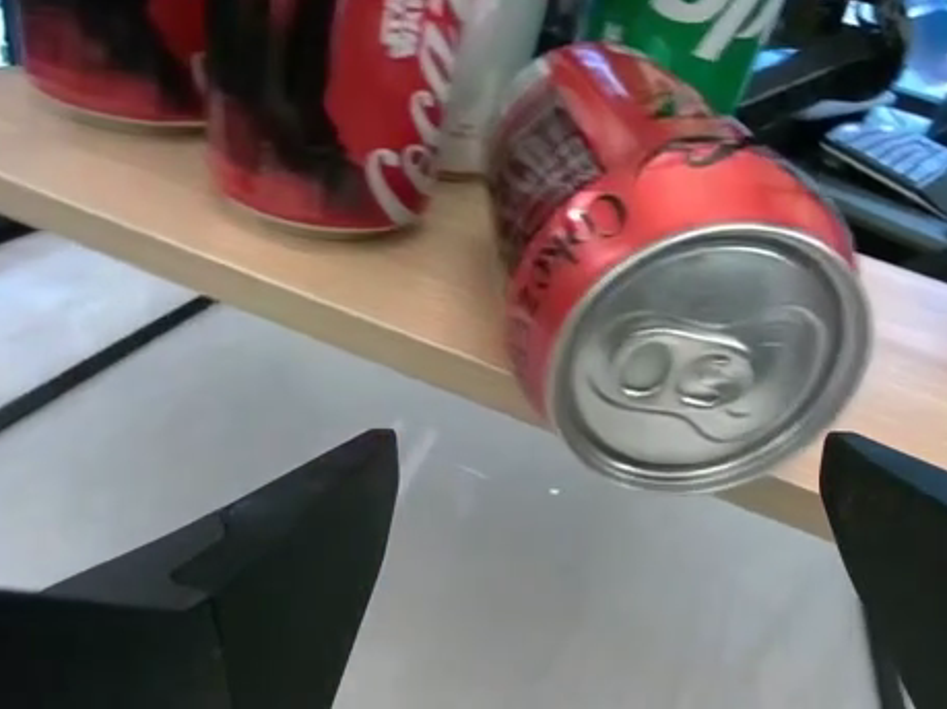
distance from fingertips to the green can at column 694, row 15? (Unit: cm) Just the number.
16.7
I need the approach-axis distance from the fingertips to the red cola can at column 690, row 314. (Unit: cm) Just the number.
1.0
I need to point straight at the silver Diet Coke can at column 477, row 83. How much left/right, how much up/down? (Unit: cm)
left by 2.8; up by 6.2
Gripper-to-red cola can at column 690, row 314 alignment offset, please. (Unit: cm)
right by 1.7; up by 2.2
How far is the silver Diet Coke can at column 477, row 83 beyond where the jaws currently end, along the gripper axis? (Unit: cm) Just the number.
15.0
